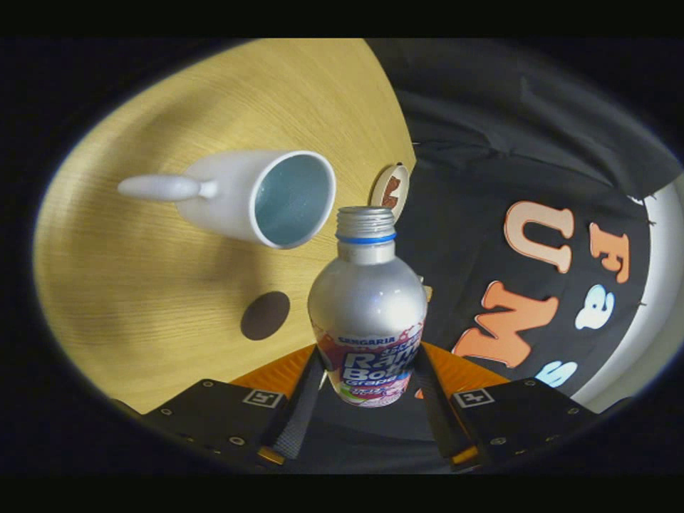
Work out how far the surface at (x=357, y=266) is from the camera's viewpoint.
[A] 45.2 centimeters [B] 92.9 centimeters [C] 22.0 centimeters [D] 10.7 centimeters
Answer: [D]
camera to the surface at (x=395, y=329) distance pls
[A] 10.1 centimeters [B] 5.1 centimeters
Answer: [A]
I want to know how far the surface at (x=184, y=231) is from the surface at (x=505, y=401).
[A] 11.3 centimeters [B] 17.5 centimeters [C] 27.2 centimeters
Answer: [C]
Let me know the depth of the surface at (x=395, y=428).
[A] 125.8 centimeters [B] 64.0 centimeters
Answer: [B]
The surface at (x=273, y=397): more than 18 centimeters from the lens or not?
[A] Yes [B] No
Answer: [B]
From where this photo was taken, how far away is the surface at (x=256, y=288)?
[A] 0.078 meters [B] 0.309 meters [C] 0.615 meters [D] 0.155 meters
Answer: [B]
